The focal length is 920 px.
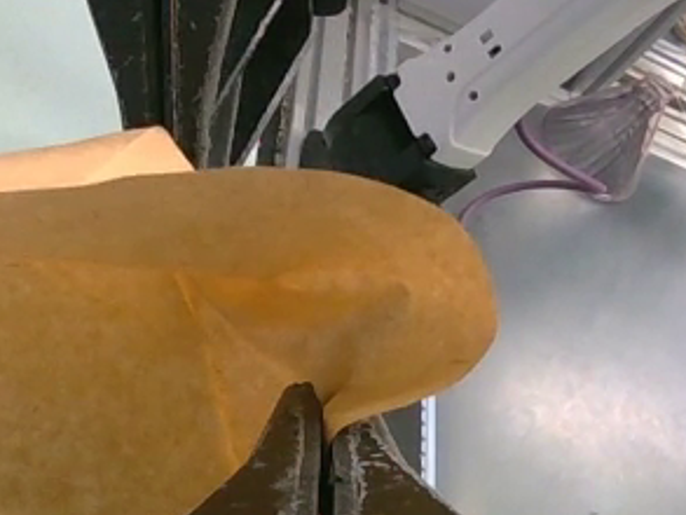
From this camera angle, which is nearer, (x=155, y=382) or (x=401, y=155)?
(x=155, y=382)

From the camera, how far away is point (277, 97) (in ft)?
0.783

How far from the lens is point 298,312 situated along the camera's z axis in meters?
0.140

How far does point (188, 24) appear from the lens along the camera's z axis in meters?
0.184

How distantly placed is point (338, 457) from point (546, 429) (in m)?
0.593

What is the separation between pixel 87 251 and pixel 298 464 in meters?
0.056

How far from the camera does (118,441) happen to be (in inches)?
5.98

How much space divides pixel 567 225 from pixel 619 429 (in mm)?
193

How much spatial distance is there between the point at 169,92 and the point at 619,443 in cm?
59.4

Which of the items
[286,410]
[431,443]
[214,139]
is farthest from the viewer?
[431,443]

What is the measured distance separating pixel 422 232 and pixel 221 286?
3.5cm

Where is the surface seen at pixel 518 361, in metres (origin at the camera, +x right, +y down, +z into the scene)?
(0.134, 0.080, 0.698)

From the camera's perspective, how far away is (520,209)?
0.796 meters

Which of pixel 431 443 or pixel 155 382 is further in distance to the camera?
pixel 431 443

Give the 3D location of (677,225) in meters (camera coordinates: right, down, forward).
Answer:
(0.325, -0.030, 0.888)

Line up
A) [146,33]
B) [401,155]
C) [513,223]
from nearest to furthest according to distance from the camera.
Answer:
[146,33] → [401,155] → [513,223]

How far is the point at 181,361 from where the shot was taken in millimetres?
152

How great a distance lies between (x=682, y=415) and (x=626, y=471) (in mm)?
95

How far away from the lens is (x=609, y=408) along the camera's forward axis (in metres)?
0.715

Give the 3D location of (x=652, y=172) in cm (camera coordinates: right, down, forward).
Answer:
(30.9, -8.5, 91.9)

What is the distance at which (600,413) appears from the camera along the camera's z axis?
70.8 cm

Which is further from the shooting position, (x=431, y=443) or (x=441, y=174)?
(x=431, y=443)

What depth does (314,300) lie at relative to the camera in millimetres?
138
